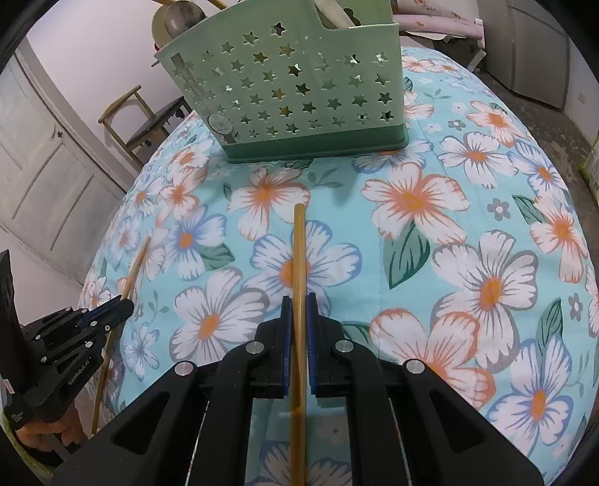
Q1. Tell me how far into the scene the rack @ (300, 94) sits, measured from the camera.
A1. 135 millimeters

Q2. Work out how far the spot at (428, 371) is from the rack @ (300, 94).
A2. 172 millimeters

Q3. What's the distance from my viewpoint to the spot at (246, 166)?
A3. 196 millimeters

